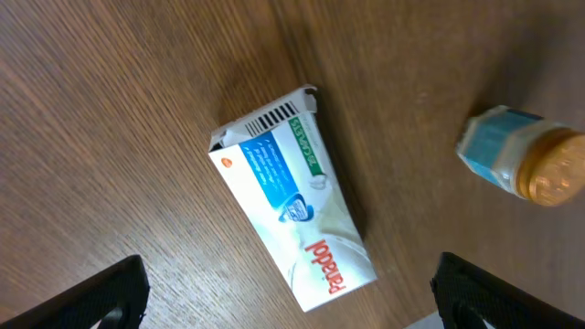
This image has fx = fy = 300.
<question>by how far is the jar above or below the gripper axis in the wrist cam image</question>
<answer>1.5 cm up</answer>
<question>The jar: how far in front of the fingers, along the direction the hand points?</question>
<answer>6.4 cm</answer>
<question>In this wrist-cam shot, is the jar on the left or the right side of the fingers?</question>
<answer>right</answer>
